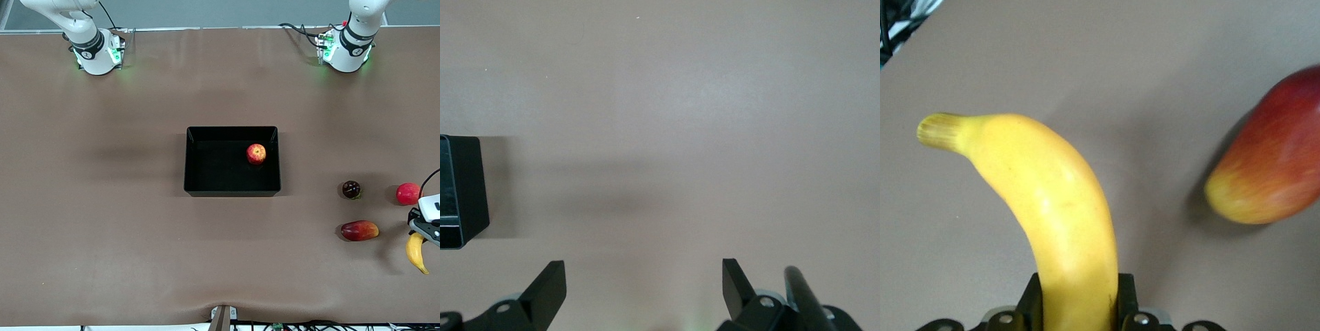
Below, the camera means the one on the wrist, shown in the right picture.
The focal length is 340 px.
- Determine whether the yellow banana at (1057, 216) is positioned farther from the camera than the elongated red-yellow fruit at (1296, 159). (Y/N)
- N
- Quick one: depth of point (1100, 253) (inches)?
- about 5.3 in
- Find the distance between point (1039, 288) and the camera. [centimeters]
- about 14.4 cm
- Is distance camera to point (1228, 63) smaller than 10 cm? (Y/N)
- N
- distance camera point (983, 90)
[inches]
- about 11.4 in
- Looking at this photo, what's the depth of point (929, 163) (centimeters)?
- about 29.5 cm
